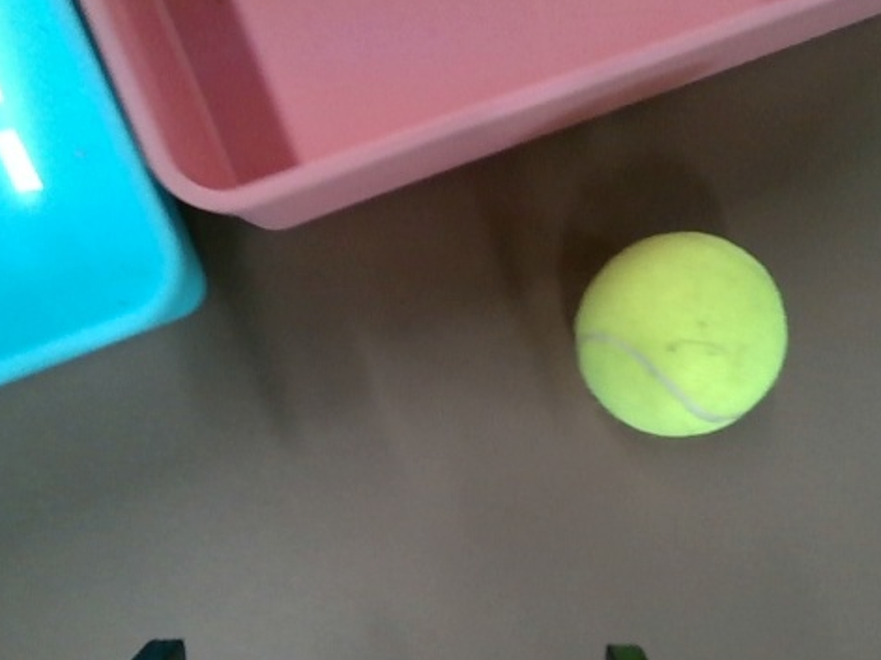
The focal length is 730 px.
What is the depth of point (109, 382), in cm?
24.4
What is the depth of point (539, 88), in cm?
15.8
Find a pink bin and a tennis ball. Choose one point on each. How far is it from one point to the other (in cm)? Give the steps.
Pink bin: pixel (298, 83), depth: about 24.2 cm
Tennis ball: pixel (679, 322), depth: about 21.5 cm
Offset across the image: about 14.6 cm
Depth offset = 24.2 - 21.5 = 2.7 cm
Straight-line distance = sqrt(offset across the image^2 + depth offset^2) = sqrt(14.6^2 + 2.7^2) = 14.8 cm
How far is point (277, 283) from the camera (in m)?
0.249
